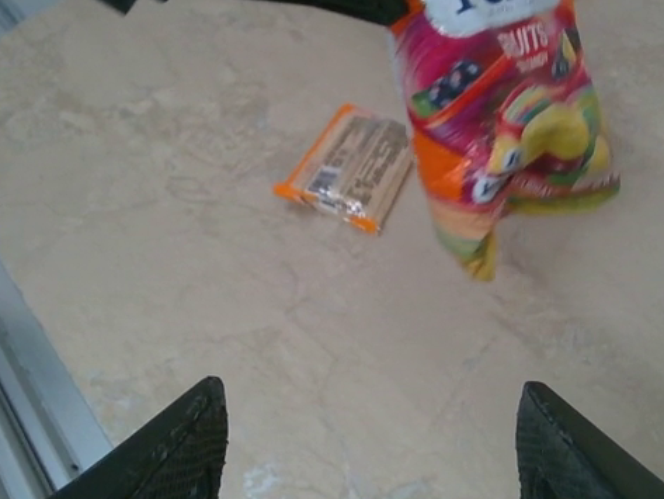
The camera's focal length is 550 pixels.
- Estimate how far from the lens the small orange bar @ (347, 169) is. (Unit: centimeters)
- Somewhere near 37.8 cm.
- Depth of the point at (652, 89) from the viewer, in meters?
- Depth: 0.374 m.
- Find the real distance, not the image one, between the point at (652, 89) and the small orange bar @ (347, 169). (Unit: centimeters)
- 22.6 cm
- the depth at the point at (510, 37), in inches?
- About 8.7 in from the camera.
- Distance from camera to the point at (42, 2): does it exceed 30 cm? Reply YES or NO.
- YES
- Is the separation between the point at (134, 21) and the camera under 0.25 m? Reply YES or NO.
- NO
